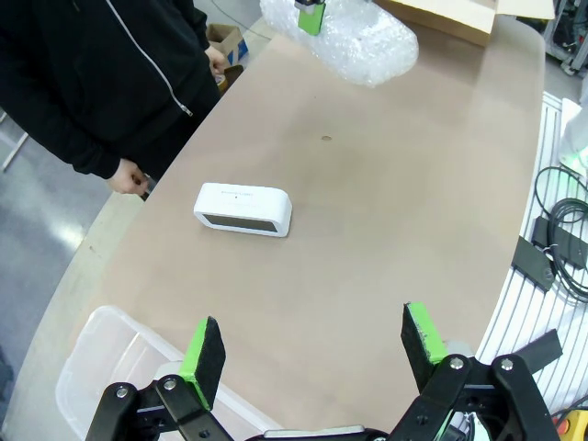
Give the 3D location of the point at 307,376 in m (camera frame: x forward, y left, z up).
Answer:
(0.424, -0.020, -0.209)

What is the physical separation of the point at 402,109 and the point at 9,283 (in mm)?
2476

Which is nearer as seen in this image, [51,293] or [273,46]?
[273,46]

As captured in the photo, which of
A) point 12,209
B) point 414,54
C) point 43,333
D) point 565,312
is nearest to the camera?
point 414,54

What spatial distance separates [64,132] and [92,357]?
0.427 meters

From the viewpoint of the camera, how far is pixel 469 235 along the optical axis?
45.3 centimetres

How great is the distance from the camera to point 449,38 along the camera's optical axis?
1.967 feet

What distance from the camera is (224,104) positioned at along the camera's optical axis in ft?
2.037

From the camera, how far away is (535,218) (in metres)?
0.575

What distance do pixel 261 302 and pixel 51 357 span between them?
1718 millimetres

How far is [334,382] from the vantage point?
16.36 inches

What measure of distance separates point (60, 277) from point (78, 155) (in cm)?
142.3

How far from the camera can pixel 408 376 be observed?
1.318ft

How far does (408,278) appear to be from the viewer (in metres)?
0.449

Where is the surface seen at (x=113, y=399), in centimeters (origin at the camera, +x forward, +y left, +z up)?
(8.5, 5.7, -5.6)

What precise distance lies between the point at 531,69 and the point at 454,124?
0.292m

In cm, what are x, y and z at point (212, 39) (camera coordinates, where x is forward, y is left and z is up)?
(178.1, 49.1, 113.6)

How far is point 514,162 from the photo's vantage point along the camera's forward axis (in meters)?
0.478

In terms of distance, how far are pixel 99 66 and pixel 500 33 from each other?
0.871 metres

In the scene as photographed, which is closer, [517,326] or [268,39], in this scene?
[517,326]

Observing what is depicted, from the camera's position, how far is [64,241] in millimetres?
1666

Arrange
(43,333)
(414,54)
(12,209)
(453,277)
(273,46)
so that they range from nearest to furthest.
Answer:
(414,54)
(453,277)
(273,46)
(43,333)
(12,209)

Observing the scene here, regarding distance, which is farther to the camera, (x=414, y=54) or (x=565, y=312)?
(x=565, y=312)
